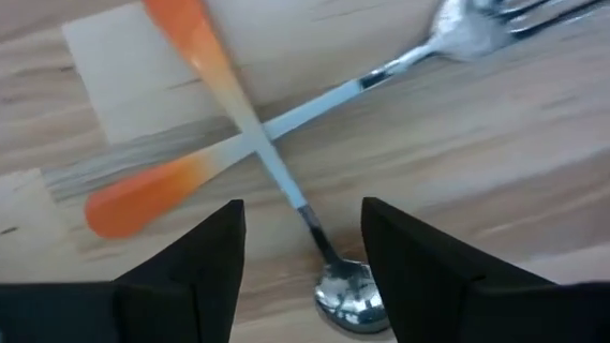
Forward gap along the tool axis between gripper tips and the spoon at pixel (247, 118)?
1.0 in
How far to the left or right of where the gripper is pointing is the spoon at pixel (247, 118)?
left by 0.7 in
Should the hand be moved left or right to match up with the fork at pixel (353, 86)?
right
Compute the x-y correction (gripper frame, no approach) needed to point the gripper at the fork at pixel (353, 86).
right by 0.7 in and up by 1.4 in
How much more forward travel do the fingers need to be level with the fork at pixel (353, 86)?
1.0 in
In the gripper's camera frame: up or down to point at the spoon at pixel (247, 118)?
up
